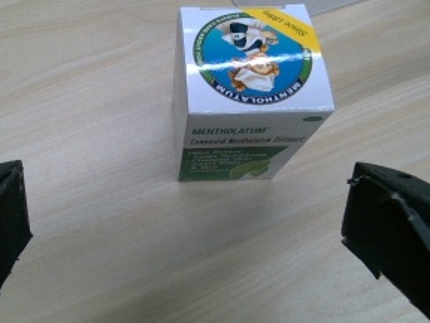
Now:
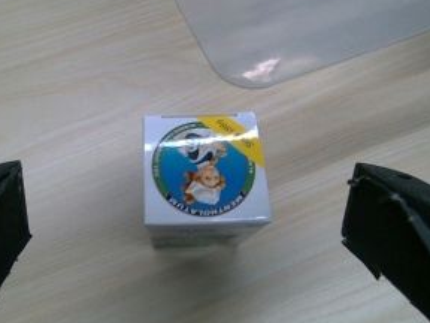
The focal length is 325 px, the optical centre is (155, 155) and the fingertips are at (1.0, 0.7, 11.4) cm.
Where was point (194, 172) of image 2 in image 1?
[243, 59]
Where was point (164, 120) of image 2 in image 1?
[204, 12]
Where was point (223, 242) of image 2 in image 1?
[258, 171]
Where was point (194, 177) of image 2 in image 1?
[243, 64]
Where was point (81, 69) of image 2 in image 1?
[93, 5]
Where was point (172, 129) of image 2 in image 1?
[214, 19]
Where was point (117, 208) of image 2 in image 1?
[137, 141]
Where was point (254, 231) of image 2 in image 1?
[305, 138]
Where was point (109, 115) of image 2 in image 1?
[125, 50]
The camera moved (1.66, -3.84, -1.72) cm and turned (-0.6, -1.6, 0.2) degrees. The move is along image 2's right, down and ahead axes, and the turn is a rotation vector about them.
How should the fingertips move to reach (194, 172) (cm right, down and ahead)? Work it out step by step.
In image 1: (243, 59)
Lens distortion: small
Without the rotation = (243, 59) rotated by (0.6, 1.6, -0.2) degrees = (253, 54)
Disparity in y = 54 - 172 = -118 px
Pixels from centre = 54 - 155 = -101 px
Depth = (focal length * move down - pixels from centre * move ahead) / disparity = (325 * (-3.84) - (-101) * (-1.72)) / (-118) = (-1248 - 173.72) / (-118) = -1421.72 / (-118) = 12.0 cm
Right of the camera = (x - centre x) * depth / focal length = (194 - 155) * 12.0 / 325 = 1.4 cm
Down from the camera = (y - centre y) * depth / focal length = (172 - 155) * 12.0 / 325 = 0.6 cm
Offset = (right, down, depth) - fingertips = (1.4, 0.6, 12.0) - (1.0, 0.7, 11.4) = (0.4, -0.1, 0.6) cm
Between the fingers? maybe
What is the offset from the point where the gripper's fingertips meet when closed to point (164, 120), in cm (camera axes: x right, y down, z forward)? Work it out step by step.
In image 1: (204, 12)
Lens distortion: small
Without the rotation = (204, 12) rotated by (0.6, 1.6, -0.2) degrees = (213, 7)
Disparity in y = 7 - 120 = -113 px
Pixels from centre = 7 - 155 = -148 px
Depth = (focal length * move down - pixels from centre * move ahead) / disparity = (325 * (-3.84) - (-148) * (-1.72)) / (-113) = (-1248 - 254.56) / (-113) = -1502.56 / (-113) = 13.3 cm
Right of the camera = (x - centre x) * depth / focal length = (164 - 155) * 13.3 / 325 = 0.4 cm
Down from the camera = (y - centre y) * depth / focal length = (120 - 155) * 13.3 / 325 = -1.4 cm
Offset = (right, down, depth) - fingertips = (0.4, -1.4, 13.3) - (1.0, 0.7, 11.4) = (-0.6, -2.1, 1.9) cm
Between the fingers? no
